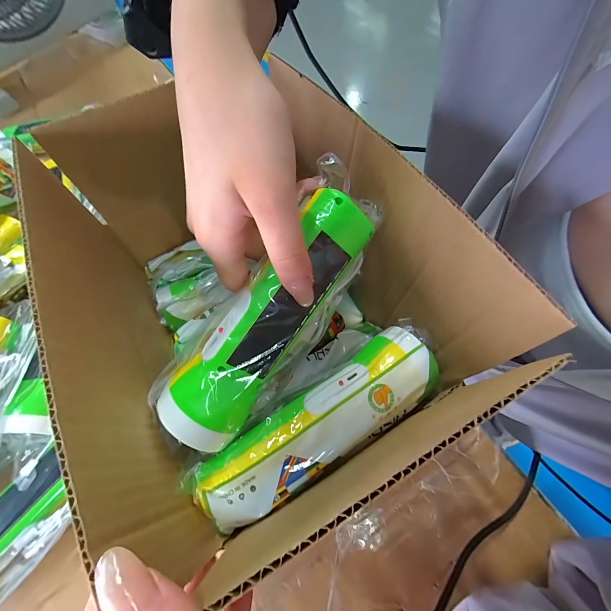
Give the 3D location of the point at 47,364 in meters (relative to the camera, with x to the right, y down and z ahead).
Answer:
(-0.103, 0.023, 0.116)

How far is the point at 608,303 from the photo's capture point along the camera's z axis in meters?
0.201

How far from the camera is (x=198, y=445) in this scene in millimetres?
171

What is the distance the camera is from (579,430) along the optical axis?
0.692 feet

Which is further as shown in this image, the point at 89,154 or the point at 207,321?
the point at 207,321

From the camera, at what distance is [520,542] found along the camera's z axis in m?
0.257

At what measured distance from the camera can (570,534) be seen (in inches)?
10.14

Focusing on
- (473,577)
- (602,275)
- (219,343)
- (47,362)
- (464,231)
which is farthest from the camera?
(473,577)

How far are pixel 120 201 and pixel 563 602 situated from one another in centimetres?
43.0

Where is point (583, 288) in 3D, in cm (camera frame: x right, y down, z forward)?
(18.8, -1.2, 20.6)

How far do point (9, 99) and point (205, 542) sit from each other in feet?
2.551

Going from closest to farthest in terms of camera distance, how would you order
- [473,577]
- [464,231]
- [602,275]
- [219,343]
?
1. [464,231]
2. [219,343]
3. [602,275]
4. [473,577]

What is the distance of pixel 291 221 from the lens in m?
0.138

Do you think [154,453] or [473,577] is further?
[473,577]

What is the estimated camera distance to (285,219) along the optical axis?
5.35 inches

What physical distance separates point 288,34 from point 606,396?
1.262 feet

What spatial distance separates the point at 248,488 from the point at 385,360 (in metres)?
0.113

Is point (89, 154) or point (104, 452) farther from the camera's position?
point (89, 154)

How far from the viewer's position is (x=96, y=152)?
0.205 m

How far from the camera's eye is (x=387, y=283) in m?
0.236

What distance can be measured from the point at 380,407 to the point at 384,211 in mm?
127

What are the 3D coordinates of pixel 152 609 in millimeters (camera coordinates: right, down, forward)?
(-41, 80, 79)

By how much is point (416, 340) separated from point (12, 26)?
83.1 cm
